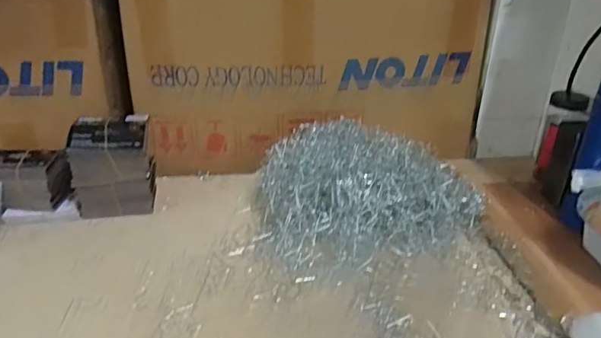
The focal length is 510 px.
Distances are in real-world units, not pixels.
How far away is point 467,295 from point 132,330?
37.9 cm

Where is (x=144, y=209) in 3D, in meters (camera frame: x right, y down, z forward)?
(-0.227, 0.059, 0.734)

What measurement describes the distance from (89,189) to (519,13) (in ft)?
2.307

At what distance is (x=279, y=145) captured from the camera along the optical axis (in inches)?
27.90

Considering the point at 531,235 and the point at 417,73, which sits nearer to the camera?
the point at 531,235

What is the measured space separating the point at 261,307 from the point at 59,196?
34.9 centimetres

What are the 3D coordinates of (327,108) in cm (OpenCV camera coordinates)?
(4.5, -9.8, 82.5)

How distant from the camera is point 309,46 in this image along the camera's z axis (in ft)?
2.540

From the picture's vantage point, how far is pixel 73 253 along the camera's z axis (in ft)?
2.127

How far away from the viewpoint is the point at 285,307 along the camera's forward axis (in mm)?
571

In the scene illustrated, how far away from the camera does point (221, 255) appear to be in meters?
0.652

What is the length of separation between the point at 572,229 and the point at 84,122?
690 mm

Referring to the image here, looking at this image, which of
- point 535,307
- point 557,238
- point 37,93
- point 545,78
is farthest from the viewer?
point 545,78

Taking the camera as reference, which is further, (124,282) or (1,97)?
(1,97)

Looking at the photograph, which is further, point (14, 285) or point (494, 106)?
point (494, 106)

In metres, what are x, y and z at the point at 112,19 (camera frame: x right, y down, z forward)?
(-0.280, -0.222, 0.753)

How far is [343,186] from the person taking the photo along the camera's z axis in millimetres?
666

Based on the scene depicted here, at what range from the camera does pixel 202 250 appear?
0.663 meters

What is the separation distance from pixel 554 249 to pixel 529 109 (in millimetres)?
300

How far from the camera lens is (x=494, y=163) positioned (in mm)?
895

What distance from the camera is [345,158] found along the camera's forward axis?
2.192 ft

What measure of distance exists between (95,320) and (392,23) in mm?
586

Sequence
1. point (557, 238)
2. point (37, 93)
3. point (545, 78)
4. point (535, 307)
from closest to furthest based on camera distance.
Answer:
1. point (535, 307)
2. point (557, 238)
3. point (37, 93)
4. point (545, 78)
